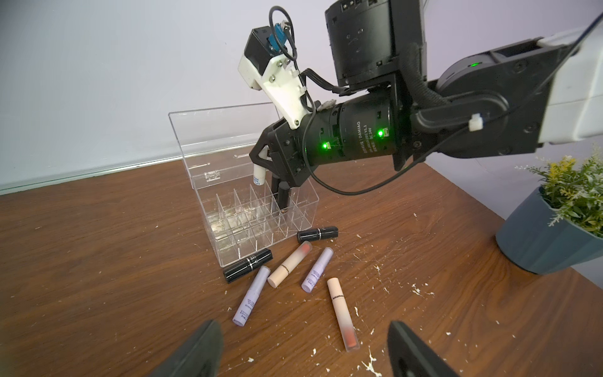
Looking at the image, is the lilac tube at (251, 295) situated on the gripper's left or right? left
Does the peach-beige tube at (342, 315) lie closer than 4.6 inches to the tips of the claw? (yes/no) no
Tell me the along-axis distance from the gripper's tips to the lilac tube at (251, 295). approx. 14.7 centimetres
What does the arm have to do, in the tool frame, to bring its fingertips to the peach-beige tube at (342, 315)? 5.7 centimetres to the right, then 17.5 centimetres down, then 13.8 centimetres forward
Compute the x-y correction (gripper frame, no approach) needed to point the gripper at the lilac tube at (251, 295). 6.9 centimetres to the left, then 15.0 centimetres down
